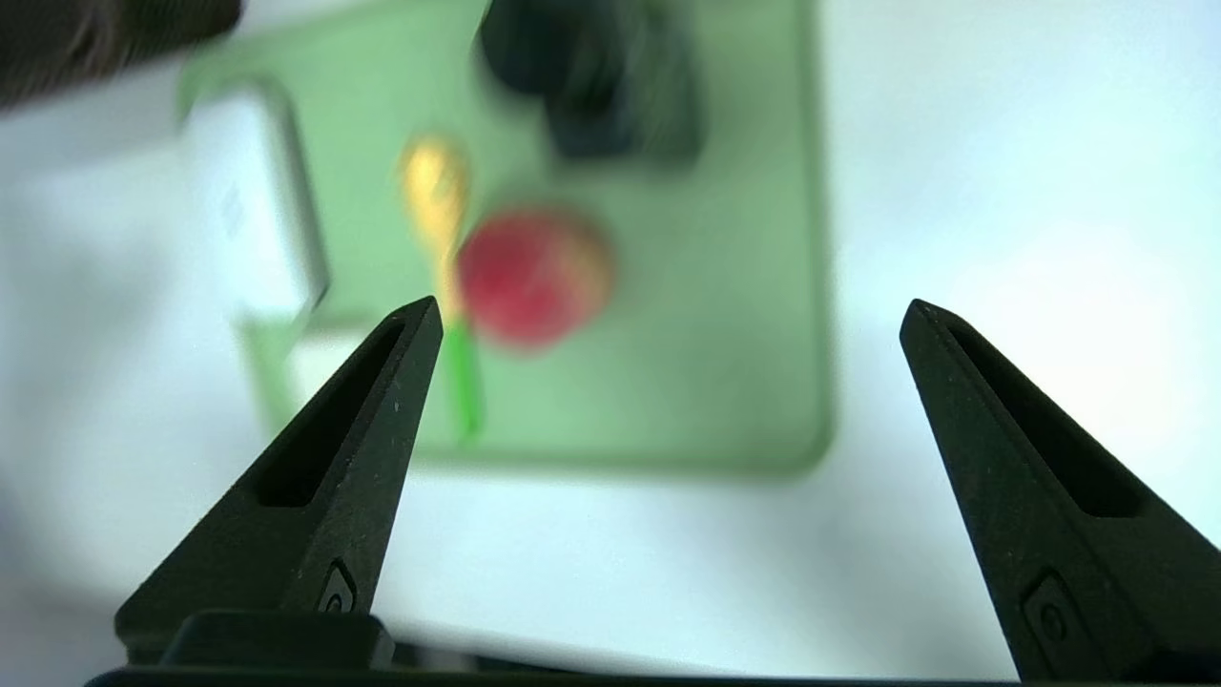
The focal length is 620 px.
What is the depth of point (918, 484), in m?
0.302
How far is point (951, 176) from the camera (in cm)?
26.8
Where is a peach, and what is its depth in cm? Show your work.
Pixel: (536, 265)
Edge pixels: (514, 209), (558, 342)
Apparent size = sqrt((558 - 514)^2 + (342 - 209)^2) = 140 px
True size ≈ 6.3 cm
Distance from the camera = focal length * true size / apparent size = 620 * 6.3 / 140 = 27.9 cm
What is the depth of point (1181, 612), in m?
0.066
